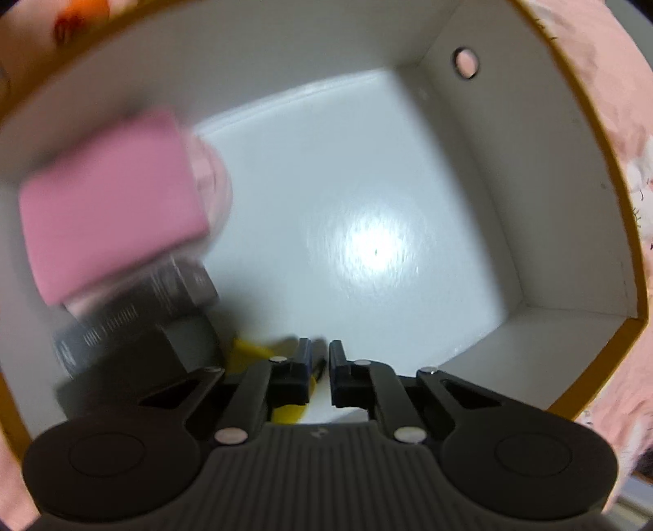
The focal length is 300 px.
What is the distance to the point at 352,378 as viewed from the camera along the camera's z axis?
0.099 meters

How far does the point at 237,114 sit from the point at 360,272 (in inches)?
5.28

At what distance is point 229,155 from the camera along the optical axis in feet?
0.592

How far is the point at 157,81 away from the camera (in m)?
0.121

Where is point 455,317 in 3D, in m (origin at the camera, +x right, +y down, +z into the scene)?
(0.093, 0.030, 0.199)

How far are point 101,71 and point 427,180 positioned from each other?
8.15 inches

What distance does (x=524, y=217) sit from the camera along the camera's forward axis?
162 millimetres

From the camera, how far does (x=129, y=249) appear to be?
0.125m

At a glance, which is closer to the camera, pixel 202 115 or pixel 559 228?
pixel 559 228

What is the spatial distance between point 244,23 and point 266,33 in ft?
0.056

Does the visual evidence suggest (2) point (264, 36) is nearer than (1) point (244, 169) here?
Yes

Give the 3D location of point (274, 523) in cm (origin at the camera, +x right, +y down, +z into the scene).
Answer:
(-0.6, 3.4, 3.2)

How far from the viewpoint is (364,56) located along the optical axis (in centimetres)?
17.3

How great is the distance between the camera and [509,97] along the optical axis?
127mm

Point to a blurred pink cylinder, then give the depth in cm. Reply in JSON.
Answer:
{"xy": [118, 204], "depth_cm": 12.2}

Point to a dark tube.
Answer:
(135, 314)

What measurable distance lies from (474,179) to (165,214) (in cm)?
19.9

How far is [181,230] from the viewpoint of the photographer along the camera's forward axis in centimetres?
13.2

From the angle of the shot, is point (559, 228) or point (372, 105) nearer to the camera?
point (559, 228)

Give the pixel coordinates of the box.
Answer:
(591, 213)
